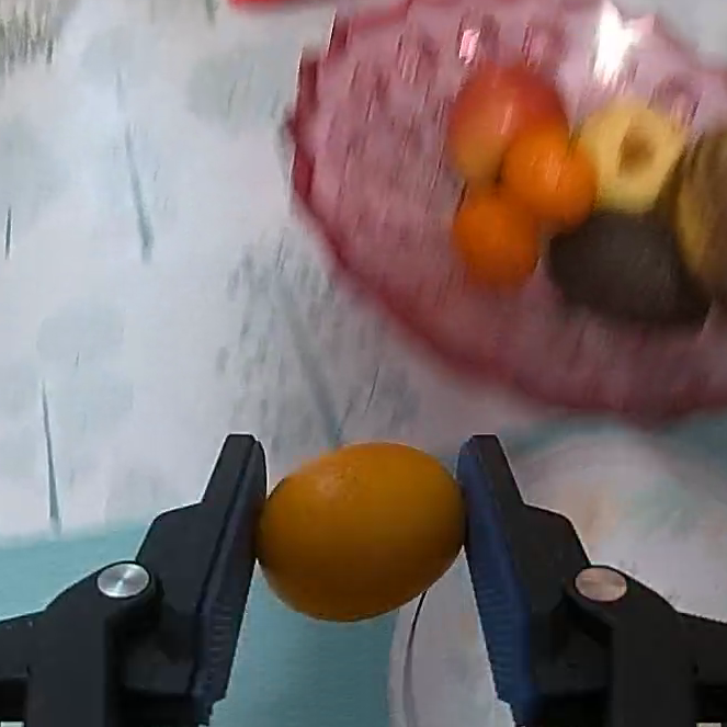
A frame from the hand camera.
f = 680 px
**Which horizontal direction does the round orange citrus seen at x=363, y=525 take toward the small orange fruit seen at x=491, y=228 in this image, right or left?**
Right

**left or right: which way does the small orange fruit seen at x=491, y=228 go to reach the pink bowl seen at x=375, y=189?**
Left

**Ignoring horizontal offset, is the small orange fruit seen at x=491, y=228 down or up from the round orange citrus in the frame?**
Up

**To end up at the round orange citrus, does the small orange fruit seen at x=491, y=228 have to move farther from the camera or closer to it?**
Closer

**Is the small orange fruit seen at x=491, y=228 skinnier than 1.7 centimeters? Reply YES or NO.**
NO

